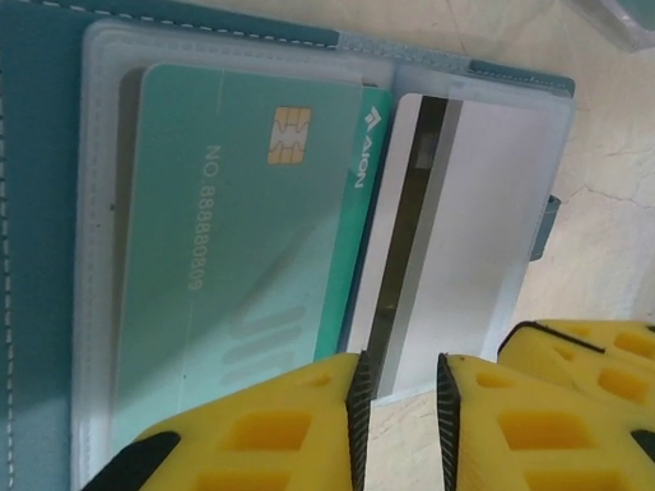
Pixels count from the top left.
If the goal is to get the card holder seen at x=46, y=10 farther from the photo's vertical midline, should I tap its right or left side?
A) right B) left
A)
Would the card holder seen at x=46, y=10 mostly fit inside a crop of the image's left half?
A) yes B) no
A)
